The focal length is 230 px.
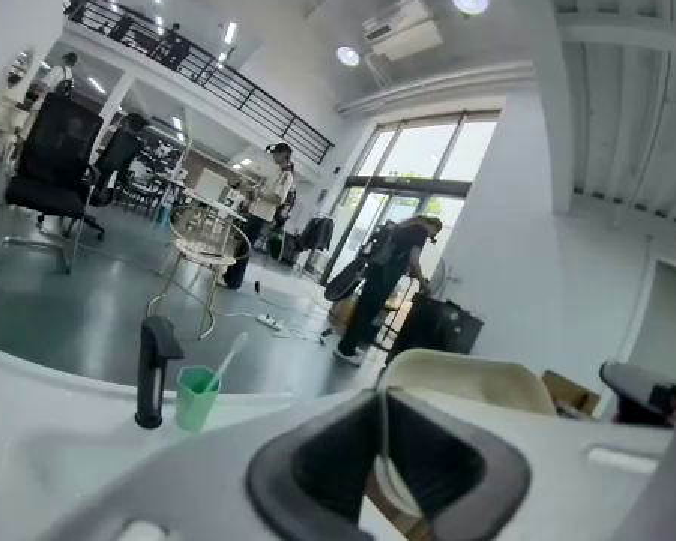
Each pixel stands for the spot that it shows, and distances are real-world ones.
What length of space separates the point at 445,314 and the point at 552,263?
1406mm

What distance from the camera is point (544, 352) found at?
5.346ft

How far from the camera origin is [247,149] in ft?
20.39

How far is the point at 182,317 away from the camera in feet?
4.64

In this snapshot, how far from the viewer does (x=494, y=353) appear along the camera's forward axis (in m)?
2.00

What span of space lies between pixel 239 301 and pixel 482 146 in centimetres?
429.8

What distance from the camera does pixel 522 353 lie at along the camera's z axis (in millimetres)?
1793

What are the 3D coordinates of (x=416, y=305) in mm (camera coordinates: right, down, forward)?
(736, 333, 2026)

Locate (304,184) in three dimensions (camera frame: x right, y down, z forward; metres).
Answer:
(-1.031, -2.548, 6.547)

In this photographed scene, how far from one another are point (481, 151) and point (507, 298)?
2.66 meters

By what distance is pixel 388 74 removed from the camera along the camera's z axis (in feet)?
14.89

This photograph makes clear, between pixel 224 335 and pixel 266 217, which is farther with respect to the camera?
pixel 266 217

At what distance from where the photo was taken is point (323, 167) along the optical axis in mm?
6083

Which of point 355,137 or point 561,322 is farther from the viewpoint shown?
point 355,137

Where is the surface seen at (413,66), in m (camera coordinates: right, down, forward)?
(1.581, -4.788, 4.067)

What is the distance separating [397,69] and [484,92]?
2503 millimetres

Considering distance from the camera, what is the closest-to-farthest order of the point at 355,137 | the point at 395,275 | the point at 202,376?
the point at 202,376 < the point at 395,275 < the point at 355,137

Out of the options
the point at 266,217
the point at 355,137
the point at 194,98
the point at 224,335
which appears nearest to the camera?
the point at 224,335

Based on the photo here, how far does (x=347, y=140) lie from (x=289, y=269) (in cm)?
379.3

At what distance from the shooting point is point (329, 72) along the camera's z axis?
5248 millimetres

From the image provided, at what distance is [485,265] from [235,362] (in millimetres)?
2678

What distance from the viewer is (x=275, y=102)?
505.9 cm
